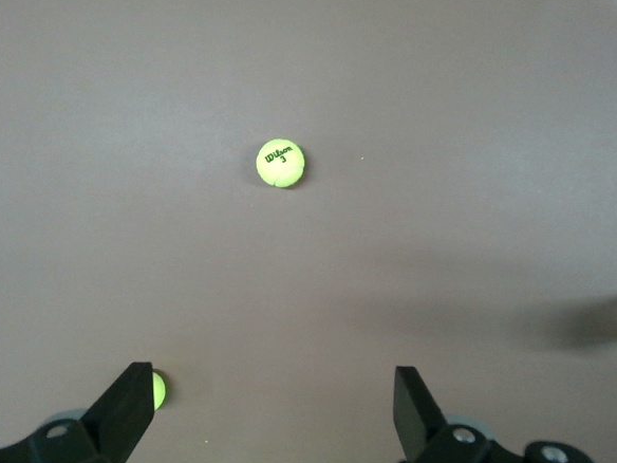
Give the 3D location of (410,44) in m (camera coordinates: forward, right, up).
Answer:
(0.611, 0.151, 0.277)

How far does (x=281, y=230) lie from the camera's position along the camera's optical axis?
643 millimetres

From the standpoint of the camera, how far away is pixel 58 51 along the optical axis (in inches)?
24.46

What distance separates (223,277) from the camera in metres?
0.652

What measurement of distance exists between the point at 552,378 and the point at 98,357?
29.17 inches

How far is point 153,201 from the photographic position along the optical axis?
0.642 metres

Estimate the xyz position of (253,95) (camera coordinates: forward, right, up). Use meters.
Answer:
(0.623, -0.085, 0.207)

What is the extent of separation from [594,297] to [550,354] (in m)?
0.111

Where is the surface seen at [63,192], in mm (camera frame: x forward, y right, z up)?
(643, -392, 62)

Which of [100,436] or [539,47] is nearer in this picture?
[100,436]

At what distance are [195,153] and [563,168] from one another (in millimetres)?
563

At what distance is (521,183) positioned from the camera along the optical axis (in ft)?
2.060

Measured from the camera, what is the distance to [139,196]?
25.26 inches

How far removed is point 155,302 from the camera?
25.93 inches

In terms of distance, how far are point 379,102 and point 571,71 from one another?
284 millimetres

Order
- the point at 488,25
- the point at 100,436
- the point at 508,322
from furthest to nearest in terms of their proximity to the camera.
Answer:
1. the point at 508,322
2. the point at 488,25
3. the point at 100,436

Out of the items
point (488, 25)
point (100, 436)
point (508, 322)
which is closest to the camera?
point (100, 436)

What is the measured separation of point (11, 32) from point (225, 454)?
75.7cm

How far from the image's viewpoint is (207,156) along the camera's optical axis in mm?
633

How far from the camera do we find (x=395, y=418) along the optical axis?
16.7 cm

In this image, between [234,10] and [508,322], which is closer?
[234,10]

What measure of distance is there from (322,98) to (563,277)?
0.465 m

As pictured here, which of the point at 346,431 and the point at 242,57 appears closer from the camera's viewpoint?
the point at 242,57
